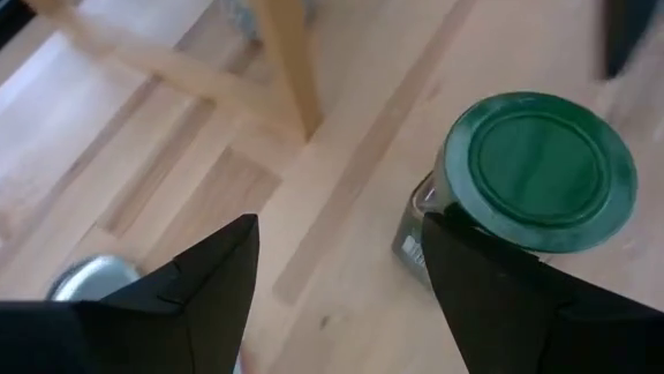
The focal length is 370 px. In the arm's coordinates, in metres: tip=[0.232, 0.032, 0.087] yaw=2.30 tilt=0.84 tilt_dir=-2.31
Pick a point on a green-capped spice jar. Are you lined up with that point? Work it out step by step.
Green-capped spice jar: pixel (534, 170)
Going straight down, the gripper lands at: (341, 290)
Offset right in the picture ≈ 0.051 m
Offset up in the picture ≈ 0.009 m
Picture right, in the arm's axes = (cos(yaw), sin(yaw)) = (cos(2.30), sin(2.30)) = (-0.666, 0.746)
Picture up, in the arm's axes = (-sin(yaw), cos(yaw)) = (-0.746, -0.666)
Move = offset right × picture right + offset up × picture up = 0.051 × (-0.666, 0.746) + 0.009 × (-0.746, -0.666) = (-0.041, 0.032) m
New position = tip + move = (0.232, 0.032) + (-0.041, 0.032) = (0.191, 0.064) m
Distance to move = √((-0.041)² + 0.032²) = 0.052 m
Lined up (within 0.02 m)? 0.052 ≥ 0.02, so no
